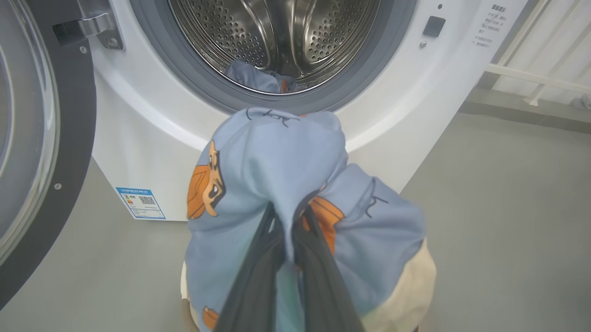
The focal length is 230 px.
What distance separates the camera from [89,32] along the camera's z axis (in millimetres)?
231

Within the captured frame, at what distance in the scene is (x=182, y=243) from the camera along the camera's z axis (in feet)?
1.688

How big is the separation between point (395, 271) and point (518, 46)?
6.100ft

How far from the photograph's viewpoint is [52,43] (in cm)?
19.5

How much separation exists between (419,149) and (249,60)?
376 mm

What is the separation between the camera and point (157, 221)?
0.544 meters

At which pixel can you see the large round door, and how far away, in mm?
(74,138), 237 mm

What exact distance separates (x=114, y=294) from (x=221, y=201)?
49.2 centimetres

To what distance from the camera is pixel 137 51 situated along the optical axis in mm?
282

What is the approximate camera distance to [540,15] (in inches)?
42.79

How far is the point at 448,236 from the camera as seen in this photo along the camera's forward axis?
2.084 feet

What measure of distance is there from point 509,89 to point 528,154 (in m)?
0.690

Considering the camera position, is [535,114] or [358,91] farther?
[535,114]

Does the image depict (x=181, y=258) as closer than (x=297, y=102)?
No

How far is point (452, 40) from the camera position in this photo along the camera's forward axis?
0.287 m

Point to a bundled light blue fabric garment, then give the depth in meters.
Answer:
(276, 157), 0.096 meters

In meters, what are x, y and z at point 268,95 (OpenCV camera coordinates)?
(-0.050, -0.143, 0.382)

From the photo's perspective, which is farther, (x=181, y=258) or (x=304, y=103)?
(x=181, y=258)

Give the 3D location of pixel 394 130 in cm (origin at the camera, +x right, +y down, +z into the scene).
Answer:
(16.1, -8.2, 37.3)
